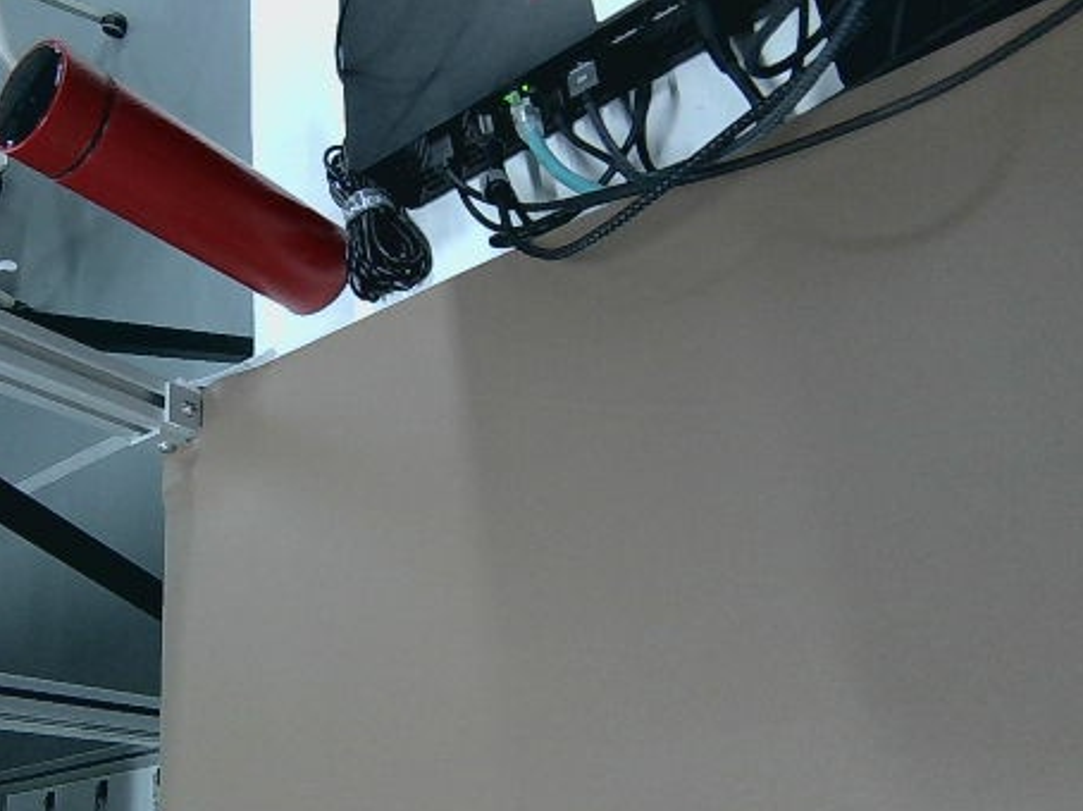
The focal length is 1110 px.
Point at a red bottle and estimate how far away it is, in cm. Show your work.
Location: (175, 177)
Endpoints: (5, 81), (333, 298)
Size in the image = sqrt((333 - 5)^2 + (298 - 81)^2) = 393 px
Actual size: about 21.7 cm
Depth = focal length * actual size / size in the image = 1110 * 21.7 / 393 = 61.3 cm
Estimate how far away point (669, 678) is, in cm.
42.5
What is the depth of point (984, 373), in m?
0.383
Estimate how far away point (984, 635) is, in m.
0.362
